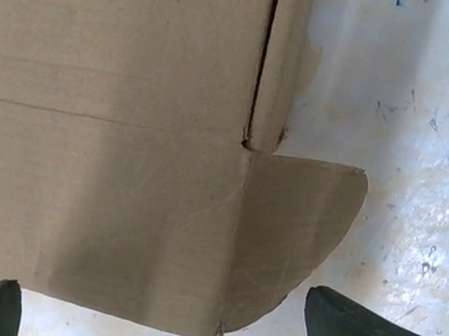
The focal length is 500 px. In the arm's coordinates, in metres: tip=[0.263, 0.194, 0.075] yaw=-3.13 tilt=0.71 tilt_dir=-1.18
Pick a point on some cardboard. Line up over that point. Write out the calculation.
Cardboard: pixel (41, 104)
Going straight down, the gripper lands at: (157, 299)
Offset right in the image: about -0.035 m
Offset up in the image: about 0.056 m
Image right, in the arm's axes = (cos(yaw), sin(yaw)) = (cos(-3.13), sin(-3.13)) = (-1.000, -0.012)
Image up, in the arm's axes = (-sin(yaw), cos(yaw)) = (0.012, -1.000)
Move = offset right * image right + offset up * image up = -0.035 * (-1.000, -0.012) + 0.056 * (0.012, -1.000) = (0.036, -0.056) m
New position = tip + move = (0.263, 0.194) + (0.036, -0.056) = (0.299, 0.138) m
Distance to move = sqrt(0.036^2 + (-0.056)^2) = 0.067 m
Already lined up (within 0.02 m)? 0.067 >= 0.02, so no
